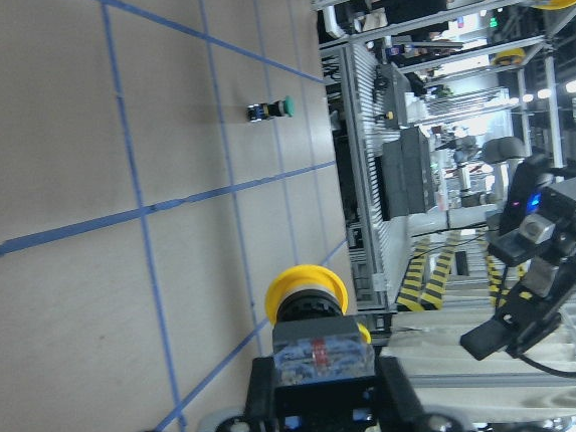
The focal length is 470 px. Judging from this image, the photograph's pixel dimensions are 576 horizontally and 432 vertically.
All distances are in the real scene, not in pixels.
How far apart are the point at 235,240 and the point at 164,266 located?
0.698ft

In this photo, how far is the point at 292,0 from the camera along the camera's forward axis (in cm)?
127.5

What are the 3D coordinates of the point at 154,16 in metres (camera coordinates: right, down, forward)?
(-0.192, -0.287, 0.671)

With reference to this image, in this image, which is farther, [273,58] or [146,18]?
[273,58]

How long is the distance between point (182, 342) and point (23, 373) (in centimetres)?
24.8

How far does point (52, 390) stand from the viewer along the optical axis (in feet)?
1.506

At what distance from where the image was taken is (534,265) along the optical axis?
436mm

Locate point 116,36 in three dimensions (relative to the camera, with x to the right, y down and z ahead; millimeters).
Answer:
(-218, -227, 591)

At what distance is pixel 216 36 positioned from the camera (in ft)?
2.785

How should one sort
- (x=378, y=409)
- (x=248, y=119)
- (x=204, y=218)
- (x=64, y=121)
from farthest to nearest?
(x=248, y=119) → (x=204, y=218) → (x=64, y=121) → (x=378, y=409)

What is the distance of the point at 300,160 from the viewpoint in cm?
118.5

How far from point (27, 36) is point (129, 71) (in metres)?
0.149

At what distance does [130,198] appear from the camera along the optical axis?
1.924 ft

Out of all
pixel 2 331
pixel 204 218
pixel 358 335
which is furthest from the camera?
pixel 204 218

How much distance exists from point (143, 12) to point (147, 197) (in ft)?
0.852

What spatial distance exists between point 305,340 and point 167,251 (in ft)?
1.688

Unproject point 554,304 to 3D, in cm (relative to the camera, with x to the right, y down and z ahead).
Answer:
(25.0, 8.4, 43.7)

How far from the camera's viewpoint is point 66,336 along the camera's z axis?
1.581 feet

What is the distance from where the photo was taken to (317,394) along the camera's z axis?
13.4cm

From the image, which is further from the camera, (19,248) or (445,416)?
(19,248)

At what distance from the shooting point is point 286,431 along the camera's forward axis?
11.1 centimetres

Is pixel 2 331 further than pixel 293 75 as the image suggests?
No

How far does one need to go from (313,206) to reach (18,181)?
0.848 metres
